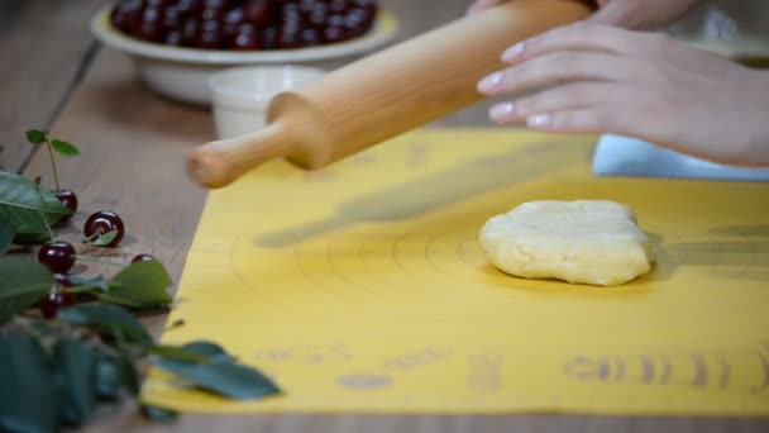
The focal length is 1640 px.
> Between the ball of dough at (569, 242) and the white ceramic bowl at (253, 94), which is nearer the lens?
the ball of dough
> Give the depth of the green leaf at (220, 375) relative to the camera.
33.1 inches
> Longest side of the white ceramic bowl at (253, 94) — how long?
3.2 inches
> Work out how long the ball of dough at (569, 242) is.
3.9 inches
